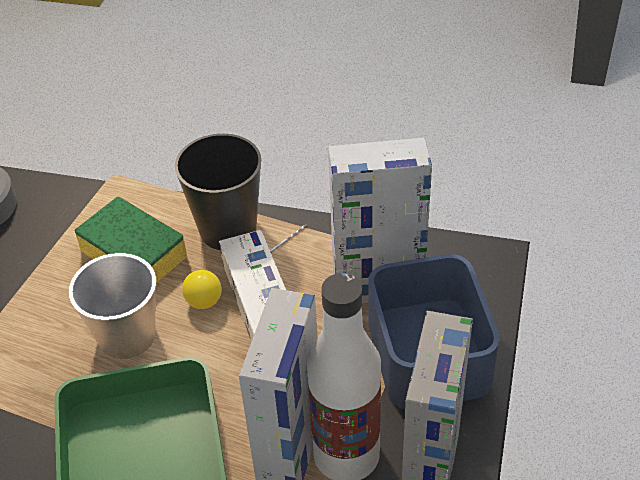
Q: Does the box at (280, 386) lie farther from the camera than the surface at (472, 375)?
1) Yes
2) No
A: 2
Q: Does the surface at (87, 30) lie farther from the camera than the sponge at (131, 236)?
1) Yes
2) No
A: 1
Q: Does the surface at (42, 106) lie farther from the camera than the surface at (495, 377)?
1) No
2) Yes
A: 2
